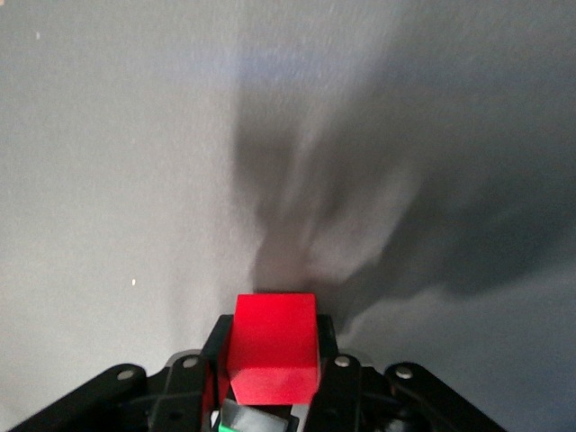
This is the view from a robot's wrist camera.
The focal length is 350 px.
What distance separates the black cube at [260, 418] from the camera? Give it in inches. roughly 6 inches
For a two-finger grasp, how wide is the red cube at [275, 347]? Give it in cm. roughly 3 centimeters
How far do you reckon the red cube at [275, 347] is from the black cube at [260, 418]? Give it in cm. roughly 4 centimeters
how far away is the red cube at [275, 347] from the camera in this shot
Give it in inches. roughly 5 inches
